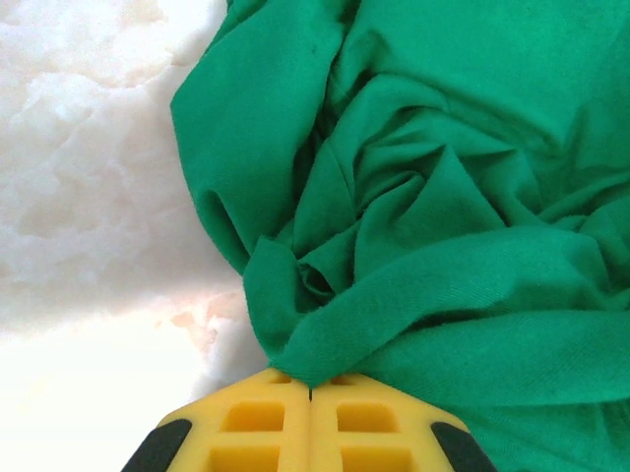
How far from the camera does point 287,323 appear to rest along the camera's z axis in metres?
0.113

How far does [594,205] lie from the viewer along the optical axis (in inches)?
6.76

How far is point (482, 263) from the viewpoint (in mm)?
98

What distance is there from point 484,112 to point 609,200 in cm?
6.8

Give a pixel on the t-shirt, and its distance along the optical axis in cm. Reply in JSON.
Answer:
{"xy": [443, 197], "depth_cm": 14.6}

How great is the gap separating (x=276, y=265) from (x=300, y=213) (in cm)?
2.5

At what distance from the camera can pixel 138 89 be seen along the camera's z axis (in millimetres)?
178

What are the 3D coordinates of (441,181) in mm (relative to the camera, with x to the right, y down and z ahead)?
(51, -22, 148)

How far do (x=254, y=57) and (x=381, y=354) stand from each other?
128 mm

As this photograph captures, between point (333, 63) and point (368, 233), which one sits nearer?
point (368, 233)

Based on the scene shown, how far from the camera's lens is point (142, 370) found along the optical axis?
0.562 ft

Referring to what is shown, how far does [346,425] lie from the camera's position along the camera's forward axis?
0.072m

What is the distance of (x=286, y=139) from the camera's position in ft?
0.480

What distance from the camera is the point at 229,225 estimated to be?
0.508 ft

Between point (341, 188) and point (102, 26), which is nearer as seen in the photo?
point (341, 188)

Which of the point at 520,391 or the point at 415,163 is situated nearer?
the point at 520,391

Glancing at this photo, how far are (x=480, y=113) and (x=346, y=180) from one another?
0.244ft

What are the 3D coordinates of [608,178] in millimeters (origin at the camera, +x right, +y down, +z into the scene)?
(133, -27, 170)
